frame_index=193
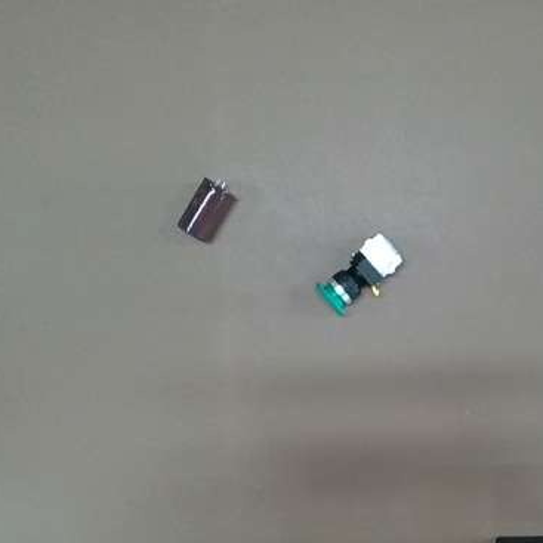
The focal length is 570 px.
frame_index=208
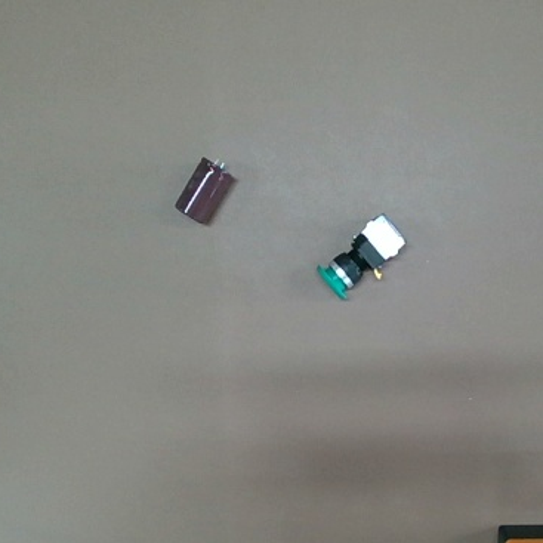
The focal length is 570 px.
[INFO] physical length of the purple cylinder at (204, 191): 54 mm
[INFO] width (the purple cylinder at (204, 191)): 34 mm
